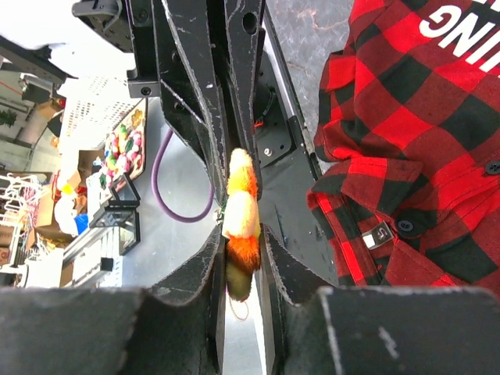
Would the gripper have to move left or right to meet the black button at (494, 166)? right
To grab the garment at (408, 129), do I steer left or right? right
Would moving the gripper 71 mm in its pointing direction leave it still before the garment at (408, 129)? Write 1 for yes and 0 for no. 1
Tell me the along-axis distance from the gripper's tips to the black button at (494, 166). 84 mm
